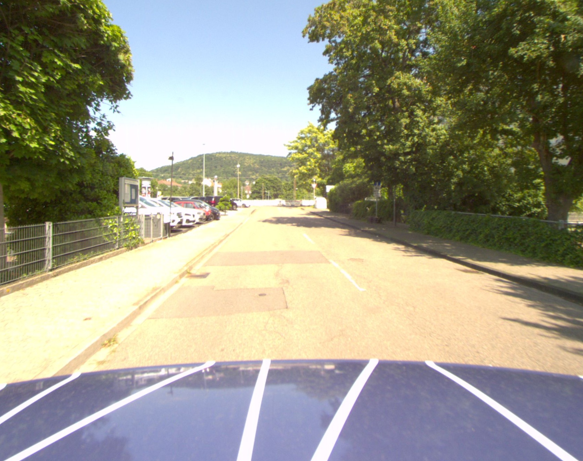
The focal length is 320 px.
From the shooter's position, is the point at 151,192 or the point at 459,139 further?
the point at 151,192

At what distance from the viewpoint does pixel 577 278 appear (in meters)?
7.64

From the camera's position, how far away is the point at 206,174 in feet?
162

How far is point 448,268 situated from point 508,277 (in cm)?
150

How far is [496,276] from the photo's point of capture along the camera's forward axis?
358 inches

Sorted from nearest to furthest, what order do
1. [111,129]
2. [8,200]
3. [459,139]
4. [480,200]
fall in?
[8,200] → [111,129] → [459,139] → [480,200]

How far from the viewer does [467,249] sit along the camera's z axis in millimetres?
11428

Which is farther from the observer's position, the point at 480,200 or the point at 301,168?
the point at 301,168

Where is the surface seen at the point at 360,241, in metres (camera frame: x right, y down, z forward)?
(3.51, 0.55, 17.01)

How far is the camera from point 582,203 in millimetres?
8561

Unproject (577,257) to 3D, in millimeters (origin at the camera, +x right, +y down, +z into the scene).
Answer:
(6258, 552, 7605)

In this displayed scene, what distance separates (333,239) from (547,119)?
10.7m

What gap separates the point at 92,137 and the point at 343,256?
28.8 ft

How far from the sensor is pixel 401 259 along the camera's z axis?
12.0 metres

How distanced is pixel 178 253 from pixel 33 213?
148 inches

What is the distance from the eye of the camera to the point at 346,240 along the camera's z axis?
56.1 ft

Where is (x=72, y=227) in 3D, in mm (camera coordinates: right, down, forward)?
(-5330, -63, 7299)

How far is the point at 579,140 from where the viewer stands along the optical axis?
326 inches

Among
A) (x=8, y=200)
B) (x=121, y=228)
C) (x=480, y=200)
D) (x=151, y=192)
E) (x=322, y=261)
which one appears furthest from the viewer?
(x=151, y=192)

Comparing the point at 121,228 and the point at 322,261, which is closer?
the point at 121,228

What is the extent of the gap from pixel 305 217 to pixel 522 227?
74.0 ft

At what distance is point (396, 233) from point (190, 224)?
11.1 meters

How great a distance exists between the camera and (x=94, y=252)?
8.32m
